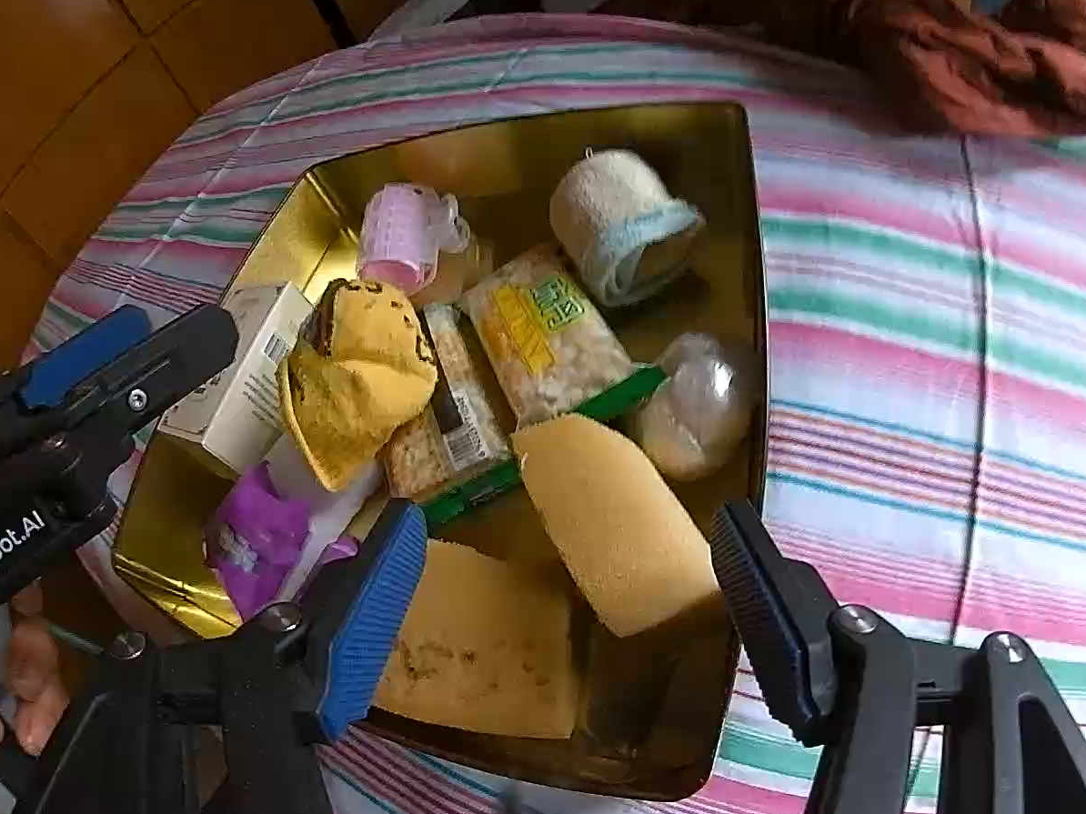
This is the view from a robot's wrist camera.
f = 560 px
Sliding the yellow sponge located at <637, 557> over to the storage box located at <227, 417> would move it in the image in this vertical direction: up.
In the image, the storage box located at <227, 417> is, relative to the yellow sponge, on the left.
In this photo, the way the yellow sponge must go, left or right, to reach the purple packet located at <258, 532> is left.
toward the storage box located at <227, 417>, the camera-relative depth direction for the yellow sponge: farther
